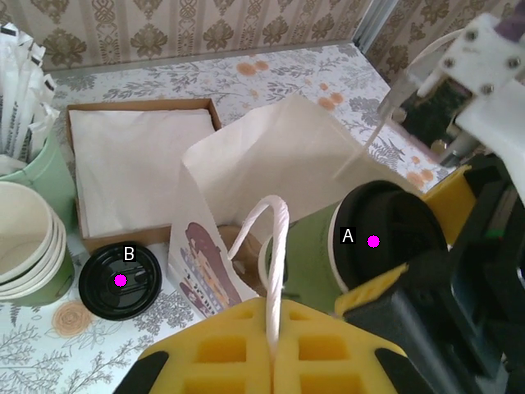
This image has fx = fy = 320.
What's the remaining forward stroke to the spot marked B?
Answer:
9.1 inches along the approach axis.
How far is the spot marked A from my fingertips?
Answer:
About 3.7 inches from the spot marked A.
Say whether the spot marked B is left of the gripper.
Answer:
Yes.
